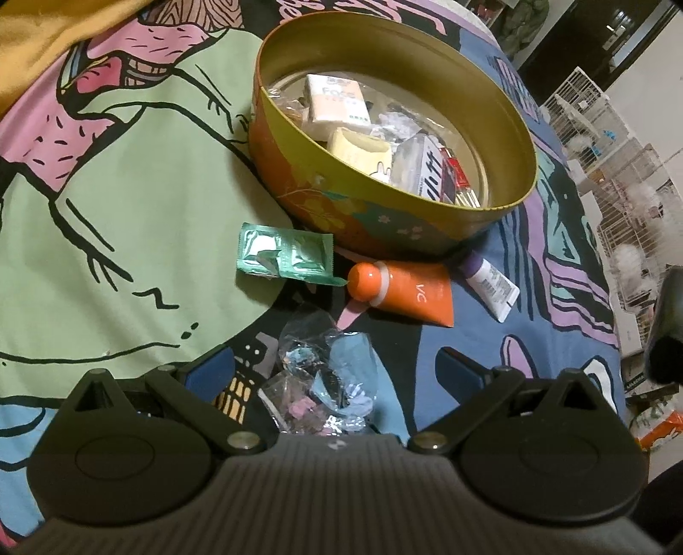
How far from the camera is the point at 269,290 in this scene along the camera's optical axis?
0.211 metres

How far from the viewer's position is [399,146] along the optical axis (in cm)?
25.6

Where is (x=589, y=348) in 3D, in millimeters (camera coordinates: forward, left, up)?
(265, -280, -84)

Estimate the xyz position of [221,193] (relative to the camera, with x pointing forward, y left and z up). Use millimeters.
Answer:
(223, 88, 60)

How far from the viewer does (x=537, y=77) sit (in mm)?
1930

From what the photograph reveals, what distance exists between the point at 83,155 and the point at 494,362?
0.384 metres

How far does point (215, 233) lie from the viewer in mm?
211

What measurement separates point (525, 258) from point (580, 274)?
0.415ft

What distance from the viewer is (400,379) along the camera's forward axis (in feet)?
0.702

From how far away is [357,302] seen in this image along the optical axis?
0.753 ft

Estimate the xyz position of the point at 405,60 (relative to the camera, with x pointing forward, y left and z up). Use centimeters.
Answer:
(31.9, -8.2, 25.8)

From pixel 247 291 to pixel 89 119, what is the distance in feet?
0.732

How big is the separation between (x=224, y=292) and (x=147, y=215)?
81 mm

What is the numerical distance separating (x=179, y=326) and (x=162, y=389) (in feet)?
0.384

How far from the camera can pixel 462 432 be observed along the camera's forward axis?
6.2cm

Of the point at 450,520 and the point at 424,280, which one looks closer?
the point at 450,520

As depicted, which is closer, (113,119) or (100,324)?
(100,324)

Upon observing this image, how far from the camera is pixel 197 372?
3.90 inches

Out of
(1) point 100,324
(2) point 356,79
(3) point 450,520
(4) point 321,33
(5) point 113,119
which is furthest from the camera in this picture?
(2) point 356,79

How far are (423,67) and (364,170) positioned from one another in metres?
0.211

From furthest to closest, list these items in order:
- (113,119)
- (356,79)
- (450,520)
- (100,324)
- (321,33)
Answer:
(356,79), (321,33), (113,119), (100,324), (450,520)

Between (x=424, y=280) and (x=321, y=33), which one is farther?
(x=321, y=33)

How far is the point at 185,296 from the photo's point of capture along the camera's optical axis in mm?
190
